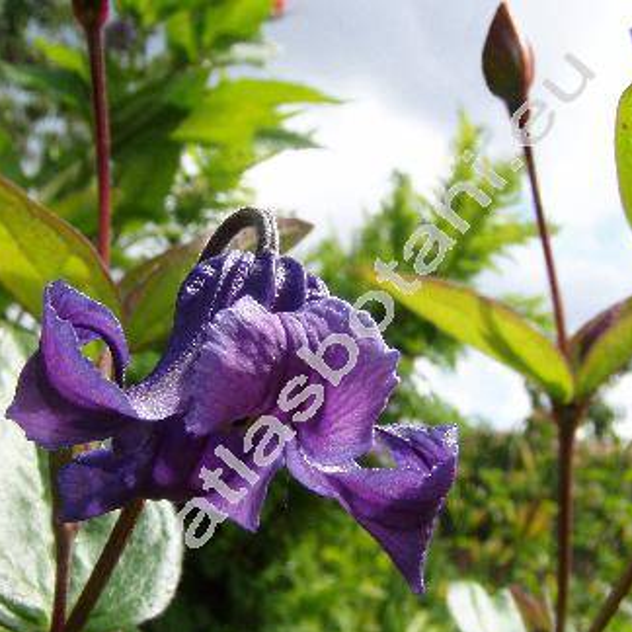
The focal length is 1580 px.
the nodding purple flower at [238, 400] measured length (cm): 4.7
depth reading for the nodding purple flower at [238, 400] (cm): 16.8
deeper object, the green leaf at [18, 510] vs the green stem at [564, 525]: green stem
the reddish stem at [100, 139] camera distance (cm): 23.5
